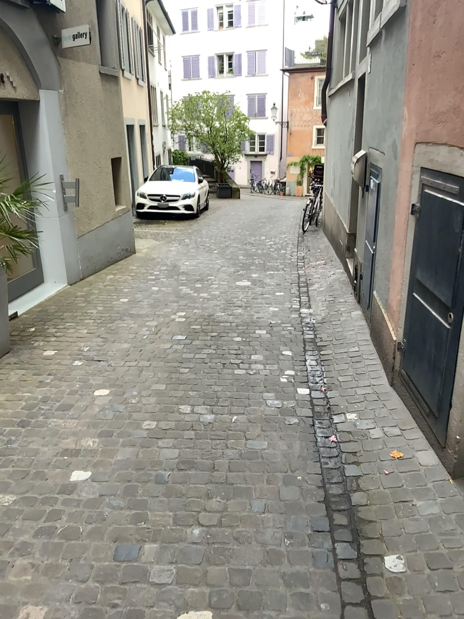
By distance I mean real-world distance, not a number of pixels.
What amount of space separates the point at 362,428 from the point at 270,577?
48.0 inches

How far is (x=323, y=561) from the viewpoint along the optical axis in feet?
6.57

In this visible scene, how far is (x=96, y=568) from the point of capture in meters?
1.96

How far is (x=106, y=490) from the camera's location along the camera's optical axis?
241 cm

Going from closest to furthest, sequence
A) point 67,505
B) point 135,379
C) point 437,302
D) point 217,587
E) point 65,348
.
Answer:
point 217,587
point 67,505
point 437,302
point 135,379
point 65,348

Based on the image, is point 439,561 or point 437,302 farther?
point 437,302

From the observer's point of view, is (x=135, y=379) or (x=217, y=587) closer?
(x=217, y=587)

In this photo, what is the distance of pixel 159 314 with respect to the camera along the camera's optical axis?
4.95 metres

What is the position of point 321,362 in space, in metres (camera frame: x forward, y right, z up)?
(3.87, 0.68, -0.45)

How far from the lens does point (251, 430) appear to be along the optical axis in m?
2.97

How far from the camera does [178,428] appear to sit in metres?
2.99

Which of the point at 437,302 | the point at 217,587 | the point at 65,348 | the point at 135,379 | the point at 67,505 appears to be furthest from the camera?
the point at 65,348

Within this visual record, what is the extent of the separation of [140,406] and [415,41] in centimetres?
256

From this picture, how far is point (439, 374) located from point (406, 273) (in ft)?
2.49

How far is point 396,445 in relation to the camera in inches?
107

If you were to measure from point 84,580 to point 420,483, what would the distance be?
1.52m

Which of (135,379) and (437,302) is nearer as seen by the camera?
(437,302)

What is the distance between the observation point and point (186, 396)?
3.38 metres

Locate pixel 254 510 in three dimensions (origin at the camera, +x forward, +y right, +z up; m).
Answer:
(2.29, 0.10, -0.92)

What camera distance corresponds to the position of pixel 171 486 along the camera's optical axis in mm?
2457

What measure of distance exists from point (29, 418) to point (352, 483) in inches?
74.9

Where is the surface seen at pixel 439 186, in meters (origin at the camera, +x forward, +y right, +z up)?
(2.50, 1.01, 0.56)

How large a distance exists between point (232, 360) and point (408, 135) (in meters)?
1.99
